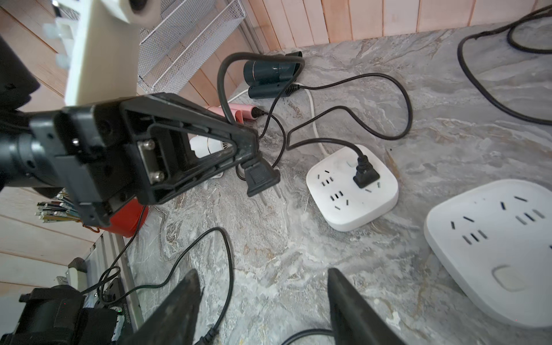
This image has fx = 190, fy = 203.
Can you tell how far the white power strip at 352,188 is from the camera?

Depth: 25.0 cm.

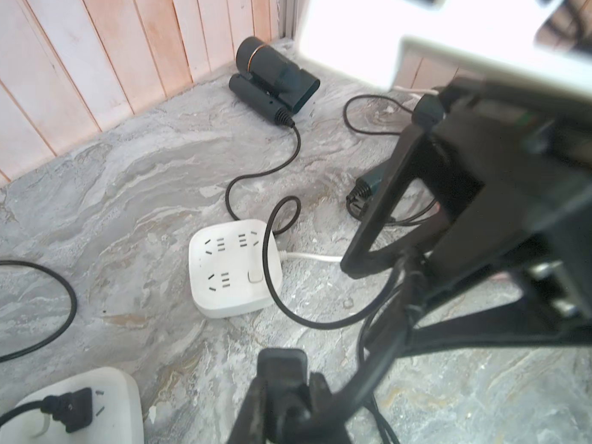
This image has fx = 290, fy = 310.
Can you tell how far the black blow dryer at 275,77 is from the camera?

Depth: 47.5 cm.

